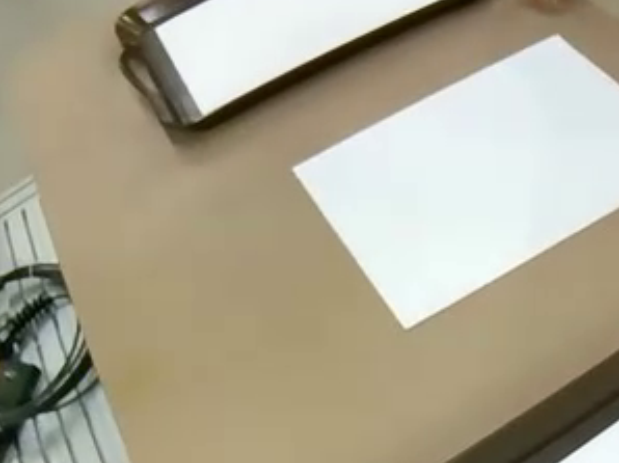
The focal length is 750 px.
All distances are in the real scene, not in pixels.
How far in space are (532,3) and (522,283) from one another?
0.364 meters

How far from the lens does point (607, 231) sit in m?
0.549

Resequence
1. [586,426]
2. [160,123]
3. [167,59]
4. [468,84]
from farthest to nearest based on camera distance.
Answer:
[167,59], [160,123], [468,84], [586,426]

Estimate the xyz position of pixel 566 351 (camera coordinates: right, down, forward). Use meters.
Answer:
(0.178, 0.082, 0.495)

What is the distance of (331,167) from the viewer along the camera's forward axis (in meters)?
0.670

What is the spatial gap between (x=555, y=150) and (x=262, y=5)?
41.7cm

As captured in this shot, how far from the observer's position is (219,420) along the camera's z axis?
53.8 cm

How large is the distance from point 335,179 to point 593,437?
1.051ft

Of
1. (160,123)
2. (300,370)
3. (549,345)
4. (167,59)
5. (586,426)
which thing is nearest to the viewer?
(586,426)

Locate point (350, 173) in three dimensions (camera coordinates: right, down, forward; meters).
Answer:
(0.035, -0.051, 0.659)

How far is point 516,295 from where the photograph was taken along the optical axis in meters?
0.534

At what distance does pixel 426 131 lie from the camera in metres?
0.665

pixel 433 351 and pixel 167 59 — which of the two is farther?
pixel 167 59

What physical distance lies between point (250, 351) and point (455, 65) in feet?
1.146

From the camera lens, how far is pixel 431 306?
0.549 m

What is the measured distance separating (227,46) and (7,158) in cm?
180.0

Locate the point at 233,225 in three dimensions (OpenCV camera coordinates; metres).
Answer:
(-0.067, -0.006, 0.657)

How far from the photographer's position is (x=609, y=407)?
1.482 feet

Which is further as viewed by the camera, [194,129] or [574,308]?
[194,129]

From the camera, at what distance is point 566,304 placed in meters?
0.519

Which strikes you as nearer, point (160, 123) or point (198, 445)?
point (198, 445)

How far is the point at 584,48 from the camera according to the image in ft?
2.257

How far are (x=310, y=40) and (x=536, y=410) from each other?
0.493 m
